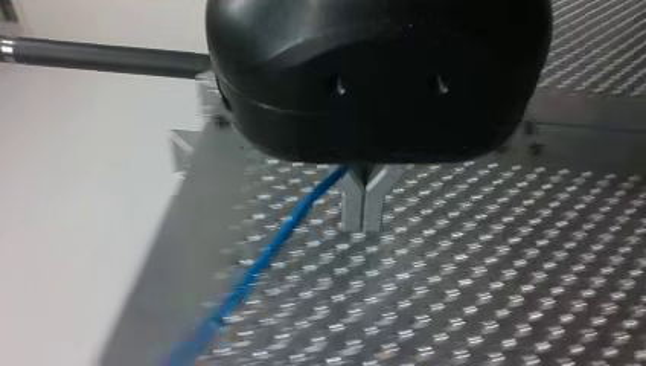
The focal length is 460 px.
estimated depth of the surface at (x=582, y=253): 32.0 centimeters
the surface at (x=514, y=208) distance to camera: 34.8 centimeters
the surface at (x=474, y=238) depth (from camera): 32.3 centimeters
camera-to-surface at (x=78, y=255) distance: 30.7 centimeters
